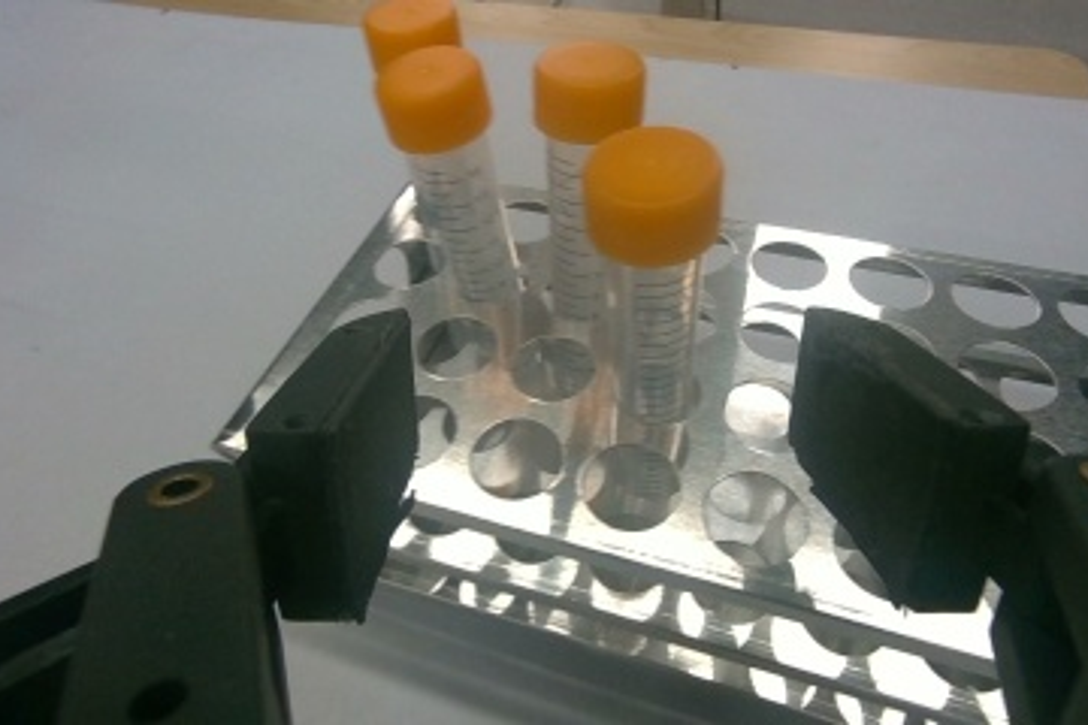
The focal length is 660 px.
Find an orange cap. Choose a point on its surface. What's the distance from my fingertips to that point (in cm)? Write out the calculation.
Where the fingertips would meet: pixel (610, 400), depth ≈ 11.2 cm
Orange cap: pixel (654, 170), depth ≈ 9.3 cm
Forward = object depth - fingertip depth = 9.3 - 11.2 = -1.9 cm
Right of the fingertips ≈ 0.5 cm
Down from the fingertips ≈ -3.4 cm
Total distance = √(forward² + right² + down²) = √((-1.9)² + 0.5² + (-3.4)²) = 3.9 cm
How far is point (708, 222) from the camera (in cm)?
9.6
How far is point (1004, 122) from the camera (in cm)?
32.5
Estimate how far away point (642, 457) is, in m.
0.129
